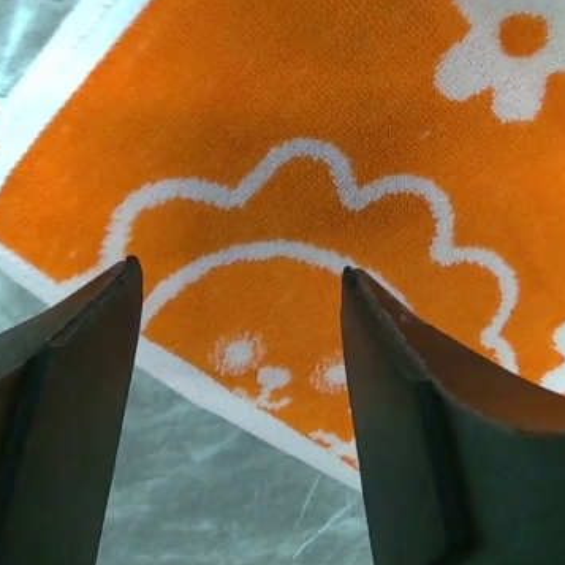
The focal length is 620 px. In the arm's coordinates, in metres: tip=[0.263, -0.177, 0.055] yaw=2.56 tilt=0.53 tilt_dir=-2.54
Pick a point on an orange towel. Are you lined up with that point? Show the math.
Orange towel: pixel (455, 59)
Where the gripper would land: (218, 215)
Offset right in the image: about 0.069 m
Offset up in the image: about 0.045 m
Image right, in the arm's axes = (cos(yaw), sin(yaw)) = (cos(2.56), sin(2.56)) = (-0.836, 0.549)
Image up, in the arm's axes = (-sin(yaw), cos(yaw)) = (-0.549, -0.836)
Move = offset right * image right + offset up * image up = 0.069 * (-0.836, 0.549) + 0.045 * (-0.549, -0.836) = (-0.082, 0.000) m
Goal = tip + move = (0.263, -0.177) + (-0.082, 0.000) = (0.181, -0.177) m
Length of the move = sqrt((-0.082)^2 + 0.000^2) = 0.082 m
Lined up (within 0.02 m)? 0.082 >= 0.02, so no
